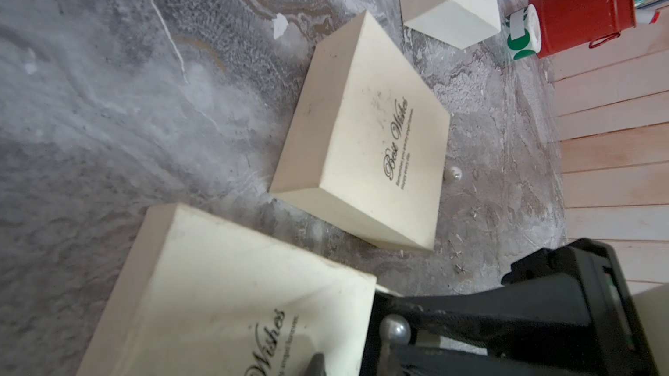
the box at (361, 165) depth from viewpoint - 5 inches
offset from gripper axis to the box at (361, 165) - right: 0 inches; up: 2 inches
